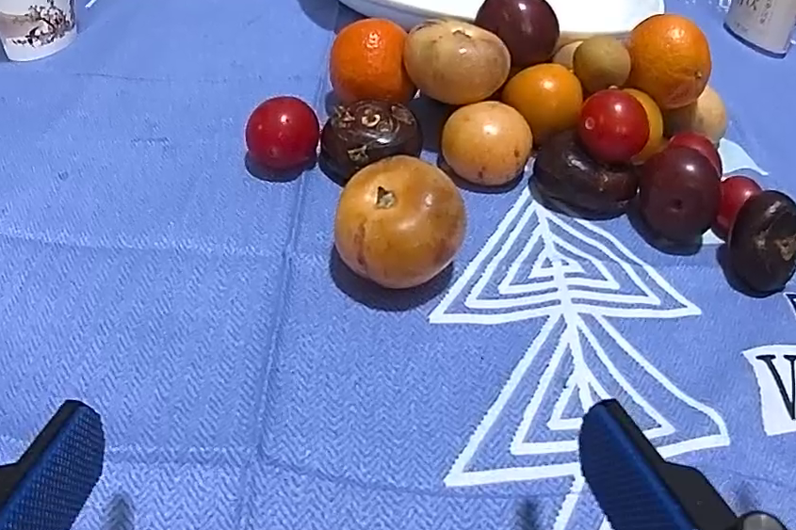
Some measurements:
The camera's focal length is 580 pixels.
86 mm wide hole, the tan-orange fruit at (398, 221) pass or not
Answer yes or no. Yes.
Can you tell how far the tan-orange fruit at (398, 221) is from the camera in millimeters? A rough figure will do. 183 mm.
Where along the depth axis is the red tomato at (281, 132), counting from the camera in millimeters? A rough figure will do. 232 mm.
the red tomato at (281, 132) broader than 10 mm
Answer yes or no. Yes.
